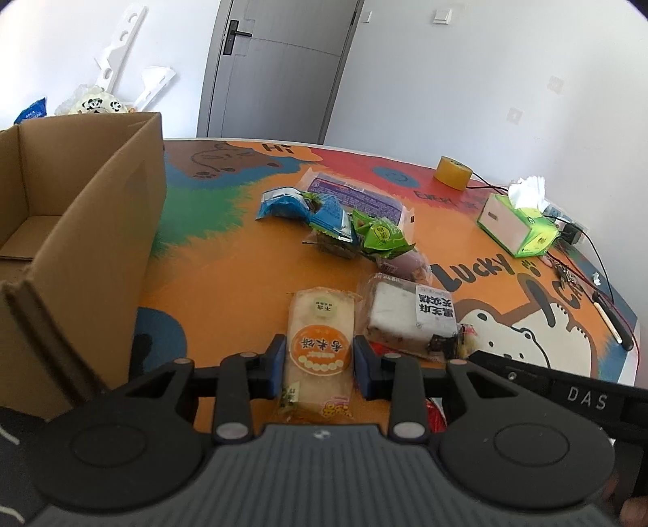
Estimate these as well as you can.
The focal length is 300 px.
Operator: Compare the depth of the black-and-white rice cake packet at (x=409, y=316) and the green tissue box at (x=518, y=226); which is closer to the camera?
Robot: The black-and-white rice cake packet sits closer.
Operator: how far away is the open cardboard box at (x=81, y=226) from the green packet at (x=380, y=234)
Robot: Somewhere around 0.191 metres.
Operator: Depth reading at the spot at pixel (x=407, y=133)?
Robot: Estimated at 1.239 metres.
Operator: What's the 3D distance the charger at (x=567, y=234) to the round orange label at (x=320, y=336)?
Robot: roughly 0.739 metres
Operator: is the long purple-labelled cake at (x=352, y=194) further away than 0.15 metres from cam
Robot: Yes
